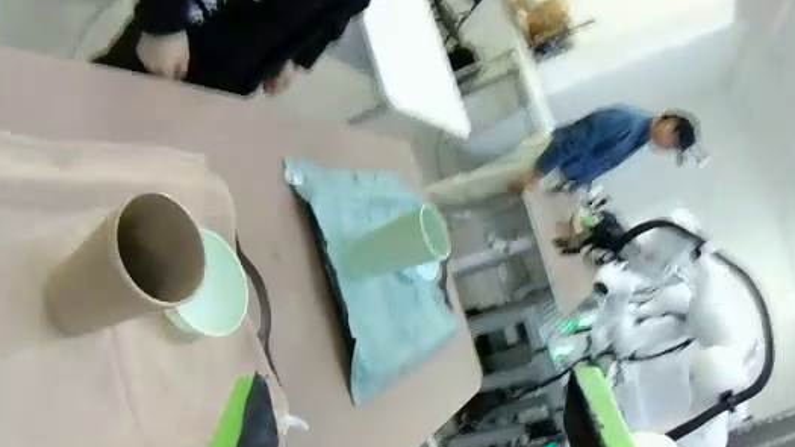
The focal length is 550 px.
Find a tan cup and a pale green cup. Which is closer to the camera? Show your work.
Tan cup: at (156, 276), depth ≈ 39.8 cm
Pale green cup: at (412, 240), depth ≈ 80.6 cm
Compare the depths: 39.8 < 80.6
Answer: tan cup
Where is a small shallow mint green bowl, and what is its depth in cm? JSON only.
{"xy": [214, 314], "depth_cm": 52.0}
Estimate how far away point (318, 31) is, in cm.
86.5
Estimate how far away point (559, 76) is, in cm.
402.3
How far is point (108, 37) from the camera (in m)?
1.444
